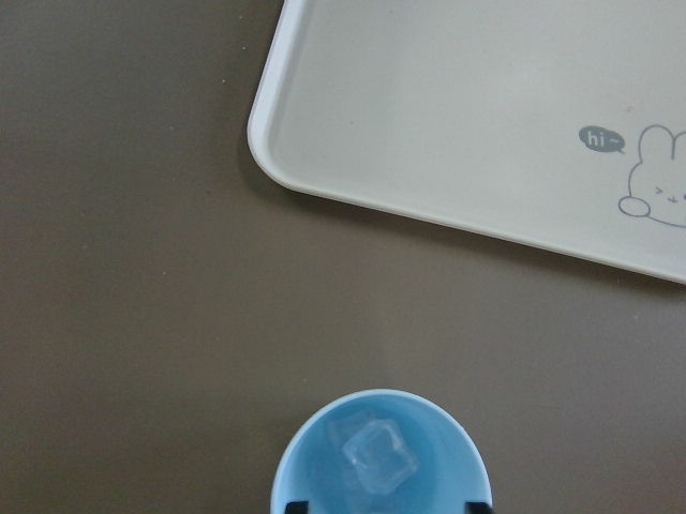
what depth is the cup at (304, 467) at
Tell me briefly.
Roughly 23.1 centimeters.

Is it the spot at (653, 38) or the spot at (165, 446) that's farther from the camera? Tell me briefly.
The spot at (653, 38) is farther.

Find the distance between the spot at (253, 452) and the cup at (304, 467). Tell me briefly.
That's roughly 3.2 centimeters.

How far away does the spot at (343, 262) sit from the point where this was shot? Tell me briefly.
The depth is 27.2 centimeters.

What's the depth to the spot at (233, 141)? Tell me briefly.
Roughly 28.3 centimeters.

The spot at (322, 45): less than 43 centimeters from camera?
yes

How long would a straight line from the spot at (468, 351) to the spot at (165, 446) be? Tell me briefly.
That's roughly 16.3 centimeters.

